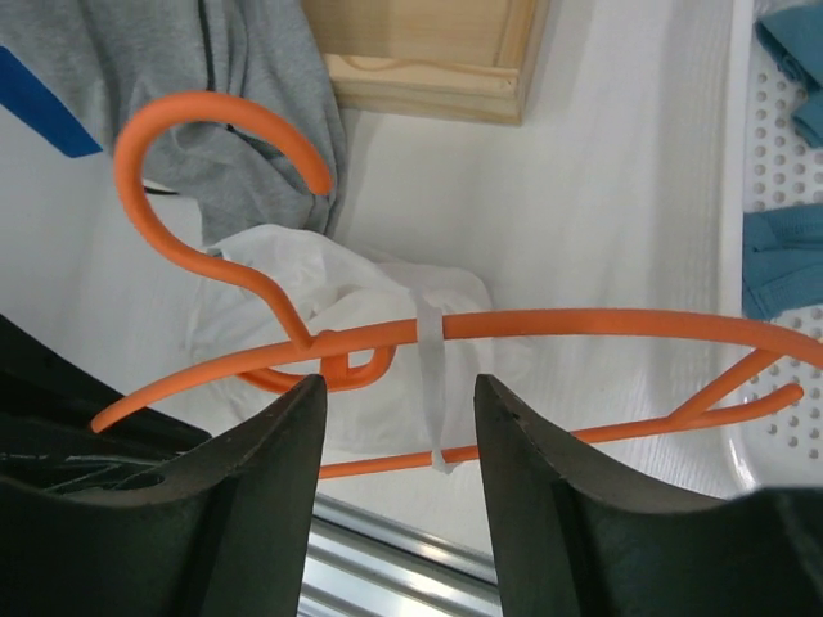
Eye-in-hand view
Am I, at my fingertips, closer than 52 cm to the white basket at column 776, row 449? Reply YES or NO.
YES.

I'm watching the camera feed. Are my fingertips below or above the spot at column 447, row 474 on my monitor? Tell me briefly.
The fingertips appear above the spot at column 447, row 474 in the image.

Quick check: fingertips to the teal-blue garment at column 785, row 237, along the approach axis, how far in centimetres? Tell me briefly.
Approx. 15.0 cm.

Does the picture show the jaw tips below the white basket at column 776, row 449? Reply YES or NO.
NO.

